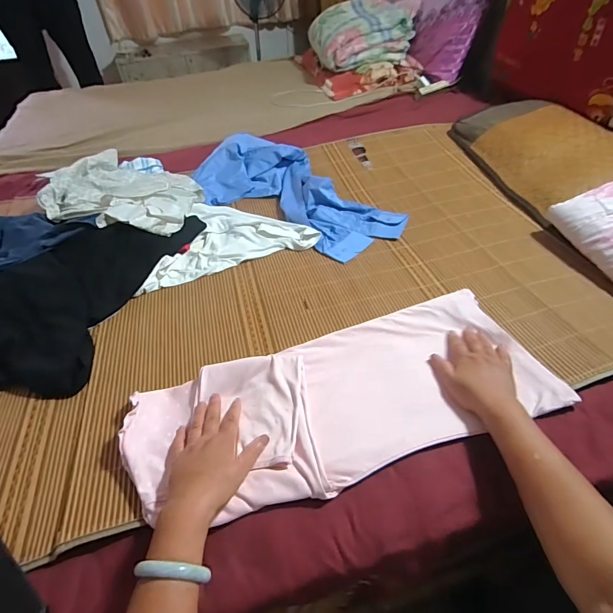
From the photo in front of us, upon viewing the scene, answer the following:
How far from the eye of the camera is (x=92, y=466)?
0.52 metres

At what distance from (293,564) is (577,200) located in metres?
0.85

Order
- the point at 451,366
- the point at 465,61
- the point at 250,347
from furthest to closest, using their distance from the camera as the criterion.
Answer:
1. the point at 465,61
2. the point at 250,347
3. the point at 451,366

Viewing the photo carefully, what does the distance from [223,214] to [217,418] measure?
0.58 meters

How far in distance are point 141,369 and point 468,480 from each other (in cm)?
52.9

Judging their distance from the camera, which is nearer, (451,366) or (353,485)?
(353,485)

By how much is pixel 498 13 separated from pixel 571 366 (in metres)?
1.43

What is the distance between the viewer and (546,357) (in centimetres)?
60.0

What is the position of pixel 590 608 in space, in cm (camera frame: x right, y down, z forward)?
(25.5, 27.1, 34.2)

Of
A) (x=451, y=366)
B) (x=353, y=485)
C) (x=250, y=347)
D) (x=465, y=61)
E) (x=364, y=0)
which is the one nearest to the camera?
(x=353, y=485)

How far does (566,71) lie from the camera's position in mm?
1108

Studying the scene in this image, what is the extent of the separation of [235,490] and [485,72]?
1717mm

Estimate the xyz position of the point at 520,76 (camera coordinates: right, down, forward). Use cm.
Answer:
(69.7, -75.0, 123.8)

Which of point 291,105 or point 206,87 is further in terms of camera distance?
point 206,87

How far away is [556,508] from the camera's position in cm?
39.9

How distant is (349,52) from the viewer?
158.7 centimetres

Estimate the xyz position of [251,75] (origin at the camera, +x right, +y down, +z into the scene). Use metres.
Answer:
(-0.279, -1.180, 1.938)

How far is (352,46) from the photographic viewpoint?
1575mm

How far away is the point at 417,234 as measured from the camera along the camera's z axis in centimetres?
90.6

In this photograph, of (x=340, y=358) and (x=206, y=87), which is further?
(x=206, y=87)

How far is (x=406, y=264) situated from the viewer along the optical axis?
82.0cm

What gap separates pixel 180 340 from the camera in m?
0.70

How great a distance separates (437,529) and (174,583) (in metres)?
0.30
